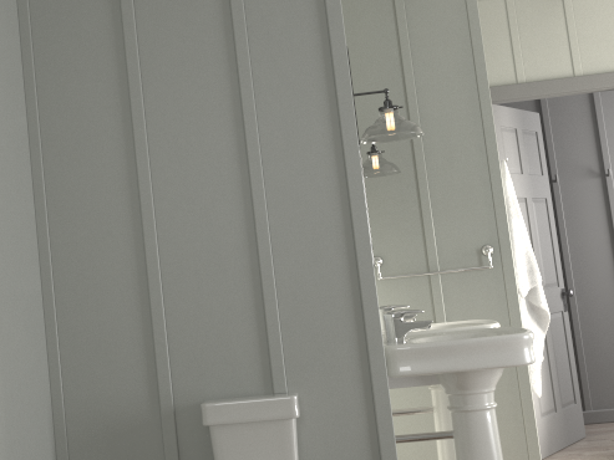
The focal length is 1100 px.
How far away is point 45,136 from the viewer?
3927mm

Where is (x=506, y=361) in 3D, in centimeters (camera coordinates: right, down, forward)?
(69, 46, 402)

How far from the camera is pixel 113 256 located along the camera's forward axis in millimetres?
3901

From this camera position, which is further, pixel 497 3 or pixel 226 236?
pixel 497 3

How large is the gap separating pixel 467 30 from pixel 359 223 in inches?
85.2

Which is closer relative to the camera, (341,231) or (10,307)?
(10,307)

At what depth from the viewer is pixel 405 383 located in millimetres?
4239

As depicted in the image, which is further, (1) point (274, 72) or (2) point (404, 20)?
(2) point (404, 20)

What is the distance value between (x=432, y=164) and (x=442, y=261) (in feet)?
1.61

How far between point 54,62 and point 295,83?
0.89m

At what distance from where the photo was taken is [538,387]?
225 inches

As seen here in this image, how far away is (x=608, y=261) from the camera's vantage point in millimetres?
7942

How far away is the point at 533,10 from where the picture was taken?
6712mm

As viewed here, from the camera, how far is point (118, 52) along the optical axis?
3.94 metres

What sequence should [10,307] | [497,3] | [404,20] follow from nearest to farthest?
[10,307] → [404,20] → [497,3]

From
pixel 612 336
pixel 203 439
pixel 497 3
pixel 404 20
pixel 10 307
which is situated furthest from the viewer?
pixel 612 336

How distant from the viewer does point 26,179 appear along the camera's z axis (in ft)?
12.6

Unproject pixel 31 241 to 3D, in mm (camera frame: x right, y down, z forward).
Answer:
(-972, 44, 3825)

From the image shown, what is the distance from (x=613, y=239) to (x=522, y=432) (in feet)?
9.01

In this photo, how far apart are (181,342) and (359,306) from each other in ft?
2.08

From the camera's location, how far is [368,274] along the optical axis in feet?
12.7

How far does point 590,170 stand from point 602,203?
237mm

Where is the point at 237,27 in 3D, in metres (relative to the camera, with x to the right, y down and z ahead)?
(-0.25, -0.73, 3.92)
